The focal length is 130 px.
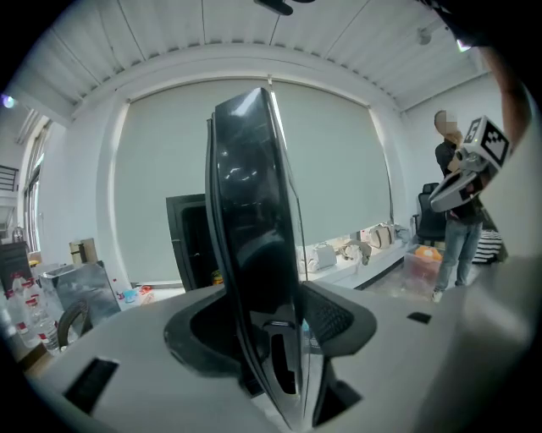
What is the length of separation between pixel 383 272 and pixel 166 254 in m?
2.470

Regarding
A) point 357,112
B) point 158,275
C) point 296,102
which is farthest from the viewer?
point 357,112

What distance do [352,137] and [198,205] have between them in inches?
79.60

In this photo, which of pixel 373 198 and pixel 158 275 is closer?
pixel 158 275

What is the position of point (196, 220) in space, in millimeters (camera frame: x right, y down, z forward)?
(-212, 8, 341)

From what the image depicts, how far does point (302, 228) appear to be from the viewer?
120.8 centimetres

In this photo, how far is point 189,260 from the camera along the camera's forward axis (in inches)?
11.58

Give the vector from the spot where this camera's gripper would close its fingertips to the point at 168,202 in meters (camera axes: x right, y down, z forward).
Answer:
(-0.270, -0.092, 0.167)

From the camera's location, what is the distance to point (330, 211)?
130.2 centimetres

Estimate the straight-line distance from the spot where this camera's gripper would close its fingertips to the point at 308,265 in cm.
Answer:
122.0

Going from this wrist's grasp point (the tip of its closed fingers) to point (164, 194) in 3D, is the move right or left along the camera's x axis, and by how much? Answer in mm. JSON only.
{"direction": "left", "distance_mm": 948}

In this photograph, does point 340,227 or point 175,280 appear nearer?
point 175,280

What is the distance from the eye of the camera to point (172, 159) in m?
0.948

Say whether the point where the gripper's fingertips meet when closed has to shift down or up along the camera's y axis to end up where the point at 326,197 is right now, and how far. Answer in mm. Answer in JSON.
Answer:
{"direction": "up", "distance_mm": 269}

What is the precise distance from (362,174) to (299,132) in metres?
1.002

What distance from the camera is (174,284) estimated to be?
998 millimetres

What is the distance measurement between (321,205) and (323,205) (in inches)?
1.29

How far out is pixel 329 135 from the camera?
1312 mm

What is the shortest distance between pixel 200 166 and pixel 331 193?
4.392 ft

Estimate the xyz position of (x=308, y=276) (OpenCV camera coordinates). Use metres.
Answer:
(0.343, 0.532, 1.057)

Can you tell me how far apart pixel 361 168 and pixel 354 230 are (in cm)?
82.8

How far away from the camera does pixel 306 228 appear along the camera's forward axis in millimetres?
1231

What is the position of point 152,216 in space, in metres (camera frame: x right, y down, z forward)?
(-1.061, -0.014, 0.918)

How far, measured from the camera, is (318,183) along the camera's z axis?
4.151 ft

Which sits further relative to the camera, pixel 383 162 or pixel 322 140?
pixel 383 162

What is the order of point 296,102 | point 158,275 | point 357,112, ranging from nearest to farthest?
1. point 158,275
2. point 296,102
3. point 357,112

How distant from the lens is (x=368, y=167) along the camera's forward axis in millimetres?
1466
